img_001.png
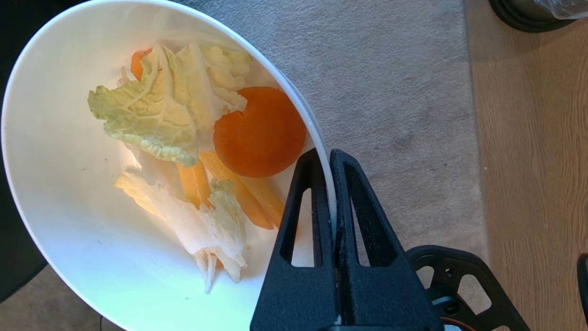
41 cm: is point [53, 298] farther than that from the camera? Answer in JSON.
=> {"answer": true}
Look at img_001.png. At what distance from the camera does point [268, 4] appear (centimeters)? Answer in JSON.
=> {"answer_cm": 69.1}
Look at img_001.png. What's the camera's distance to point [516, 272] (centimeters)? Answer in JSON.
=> {"answer_cm": 82.1}
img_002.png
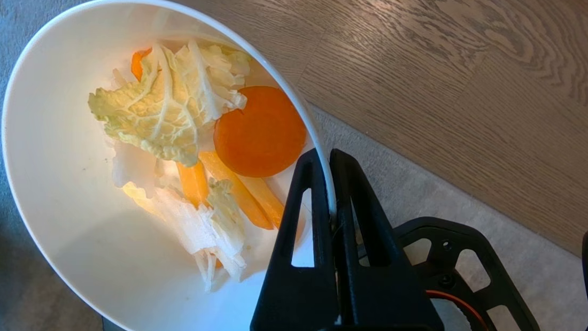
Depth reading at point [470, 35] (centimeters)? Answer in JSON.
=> {"answer_cm": 68.0}
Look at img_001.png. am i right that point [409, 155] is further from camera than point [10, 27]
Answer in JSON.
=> {"answer": true}
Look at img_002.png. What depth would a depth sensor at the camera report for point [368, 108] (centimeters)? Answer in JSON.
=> {"answer_cm": 73.2}
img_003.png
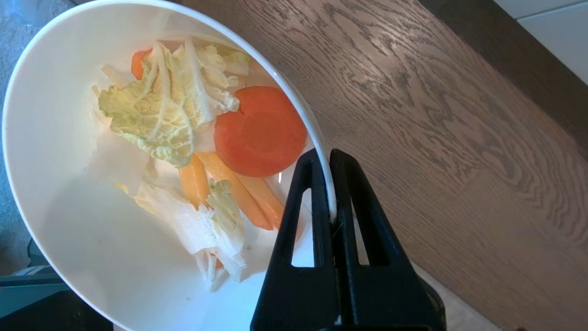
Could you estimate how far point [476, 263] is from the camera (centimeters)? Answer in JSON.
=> {"answer_cm": 81.6}
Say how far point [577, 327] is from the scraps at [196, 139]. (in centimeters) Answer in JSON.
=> {"answer_cm": 111.9}
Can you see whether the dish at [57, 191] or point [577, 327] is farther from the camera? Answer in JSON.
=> {"answer": "point [577, 327]"}
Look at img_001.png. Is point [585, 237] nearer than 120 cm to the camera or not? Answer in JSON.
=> {"answer": true}
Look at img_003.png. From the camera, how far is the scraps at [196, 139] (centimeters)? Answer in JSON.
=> {"answer_cm": 13.2}
